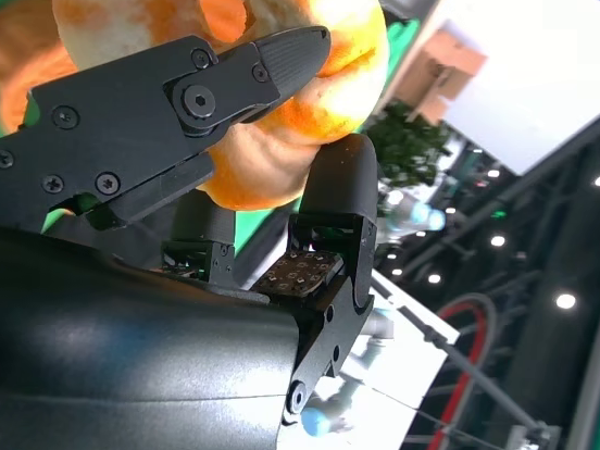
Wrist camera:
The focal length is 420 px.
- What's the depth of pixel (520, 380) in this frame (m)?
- 3.35 metres
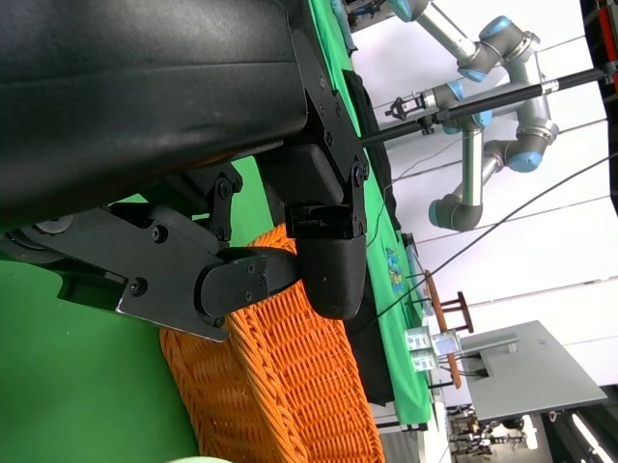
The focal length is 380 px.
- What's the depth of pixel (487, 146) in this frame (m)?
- 1.55 metres
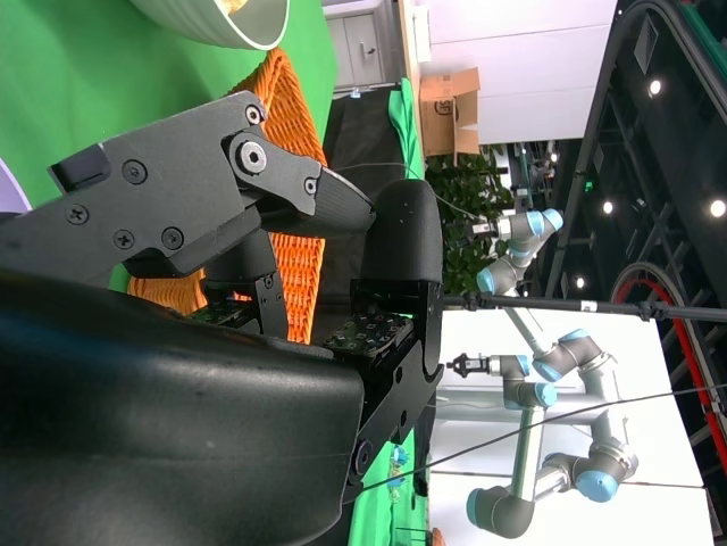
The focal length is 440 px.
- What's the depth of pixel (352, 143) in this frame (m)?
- 1.24 metres
